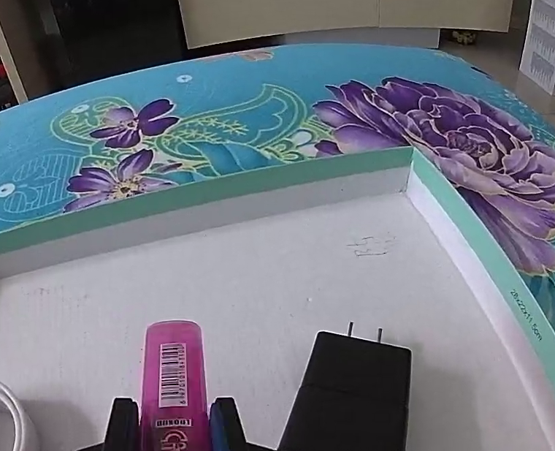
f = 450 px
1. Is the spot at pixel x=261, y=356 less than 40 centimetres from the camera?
yes
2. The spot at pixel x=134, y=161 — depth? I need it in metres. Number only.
0.295
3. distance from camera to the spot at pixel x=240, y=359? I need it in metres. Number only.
0.185
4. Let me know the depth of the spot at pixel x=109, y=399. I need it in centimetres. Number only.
16.9
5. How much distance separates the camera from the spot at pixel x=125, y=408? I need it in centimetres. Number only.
10.2
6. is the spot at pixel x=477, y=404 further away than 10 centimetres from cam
yes
